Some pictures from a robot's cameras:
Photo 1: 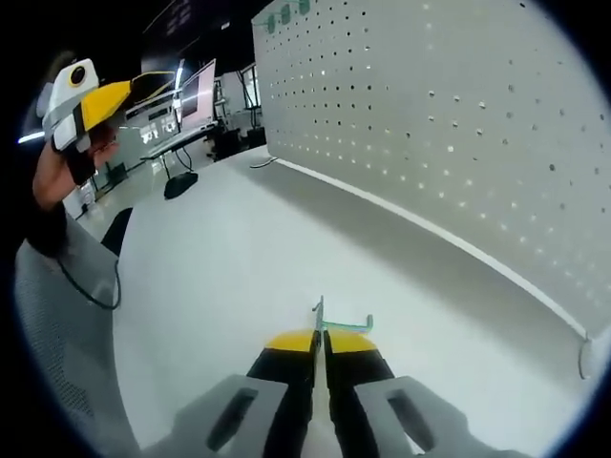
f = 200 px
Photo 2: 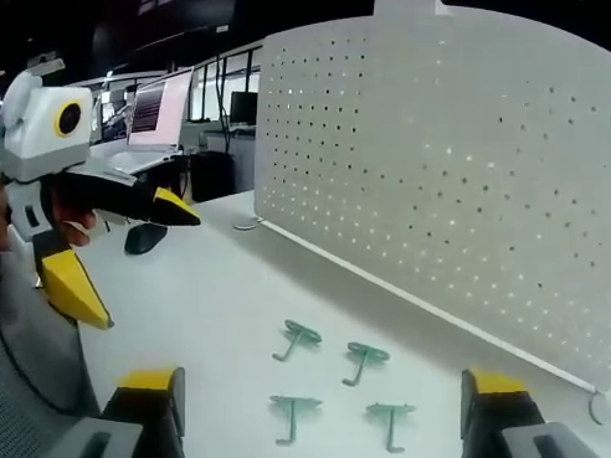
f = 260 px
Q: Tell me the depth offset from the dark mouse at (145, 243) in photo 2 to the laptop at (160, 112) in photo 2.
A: Approximately 24.2 cm.
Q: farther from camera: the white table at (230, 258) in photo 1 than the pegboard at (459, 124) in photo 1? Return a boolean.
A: True
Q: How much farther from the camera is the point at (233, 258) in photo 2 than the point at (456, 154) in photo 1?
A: 25.9 cm.
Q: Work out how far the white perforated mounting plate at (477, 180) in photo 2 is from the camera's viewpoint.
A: Approximately 23.5 cm.
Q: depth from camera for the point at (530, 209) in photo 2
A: Approximately 19.7 cm.
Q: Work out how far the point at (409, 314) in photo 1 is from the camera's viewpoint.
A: Approximately 14.0 cm.
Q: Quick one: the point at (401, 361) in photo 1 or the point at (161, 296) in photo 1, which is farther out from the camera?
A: The point at (161, 296) in photo 1.
